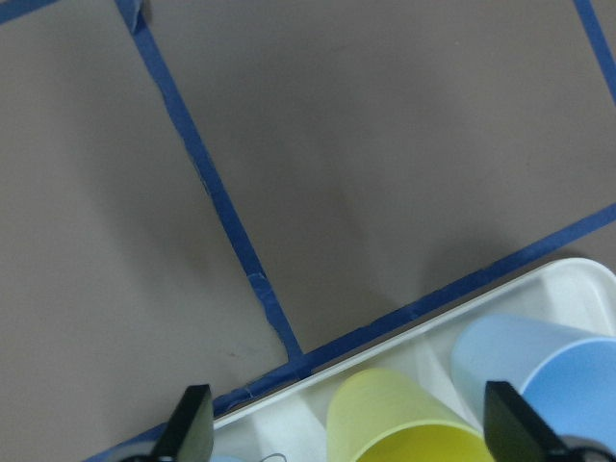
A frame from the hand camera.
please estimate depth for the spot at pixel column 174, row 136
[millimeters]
About 245 mm
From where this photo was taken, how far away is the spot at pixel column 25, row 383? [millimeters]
About 244 mm
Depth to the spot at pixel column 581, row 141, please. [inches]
About 10.5 in
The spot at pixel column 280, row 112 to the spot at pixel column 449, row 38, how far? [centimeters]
About 10.6 cm
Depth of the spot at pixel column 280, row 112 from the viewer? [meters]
About 0.250 m
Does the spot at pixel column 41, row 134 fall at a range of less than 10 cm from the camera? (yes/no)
No
